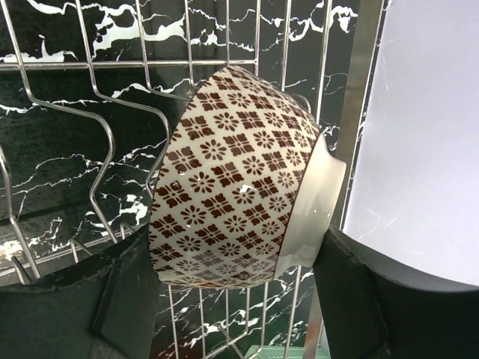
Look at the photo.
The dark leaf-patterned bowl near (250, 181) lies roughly 5.6cm from the fingertips.
